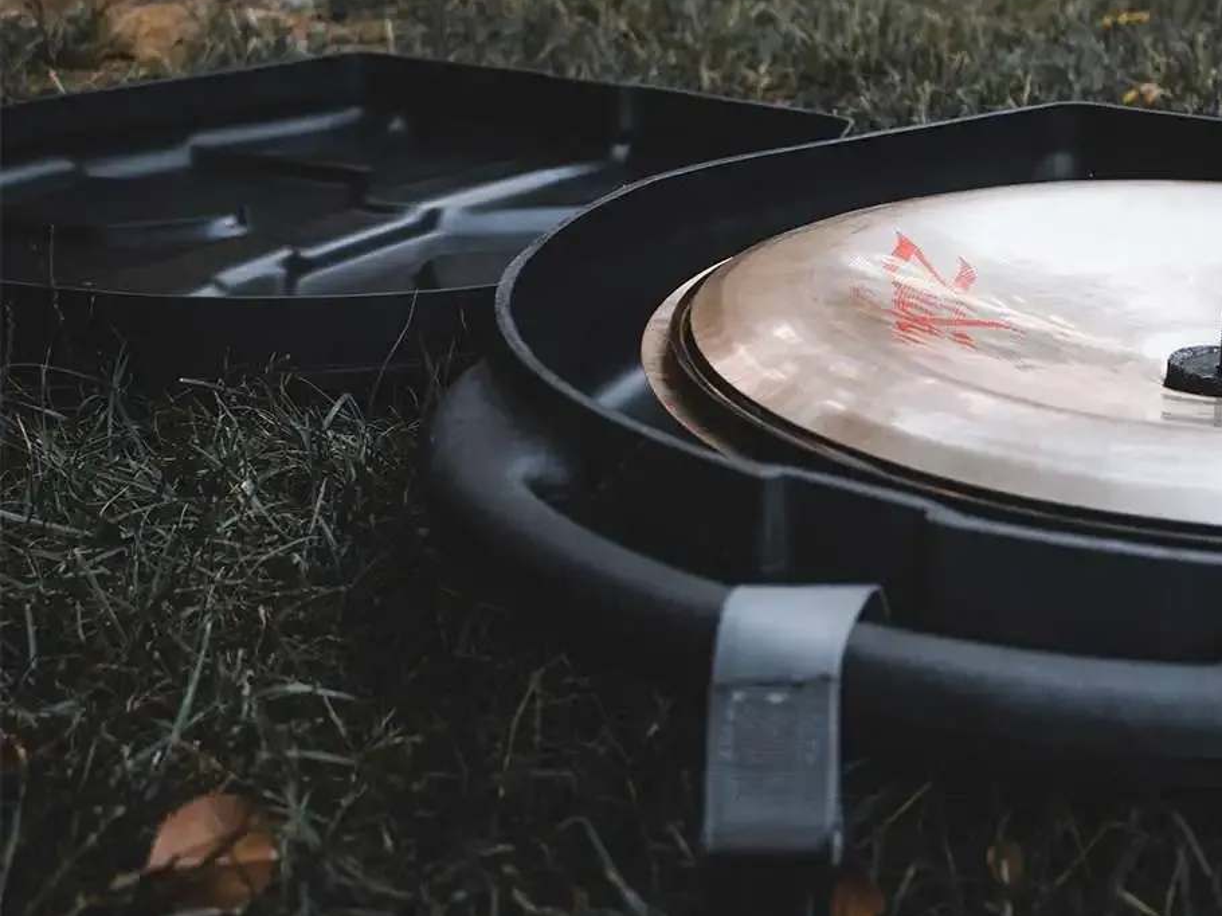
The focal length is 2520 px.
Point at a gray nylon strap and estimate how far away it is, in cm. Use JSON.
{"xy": [779, 719], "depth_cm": 82.7}
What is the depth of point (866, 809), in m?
0.925
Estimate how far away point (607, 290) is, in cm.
118.8
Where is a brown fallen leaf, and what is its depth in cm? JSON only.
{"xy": [215, 853], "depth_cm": 91.1}
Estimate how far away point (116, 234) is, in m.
1.498
